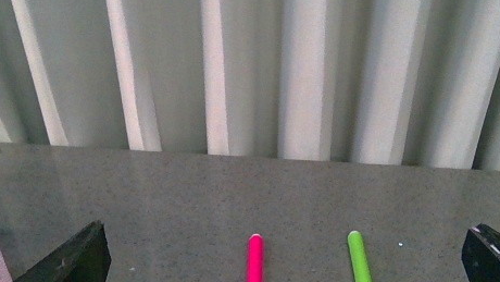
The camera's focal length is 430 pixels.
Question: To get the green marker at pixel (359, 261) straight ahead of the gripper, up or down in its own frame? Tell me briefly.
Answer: The gripper should go down.

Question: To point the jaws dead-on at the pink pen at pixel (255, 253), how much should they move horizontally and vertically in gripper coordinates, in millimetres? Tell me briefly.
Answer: Move 5 millimetres to the right and 263 millimetres down.

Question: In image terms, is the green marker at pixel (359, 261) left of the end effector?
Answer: No

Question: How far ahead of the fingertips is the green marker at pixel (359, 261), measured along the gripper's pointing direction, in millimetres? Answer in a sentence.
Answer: The green marker at pixel (359, 261) lies ahead of the gripper tips, along the gripper axis, by 248 millimetres.

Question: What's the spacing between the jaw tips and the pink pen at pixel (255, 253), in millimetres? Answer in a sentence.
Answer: The pink pen at pixel (255, 253) sits 370 millimetres from the gripper's fingertips.

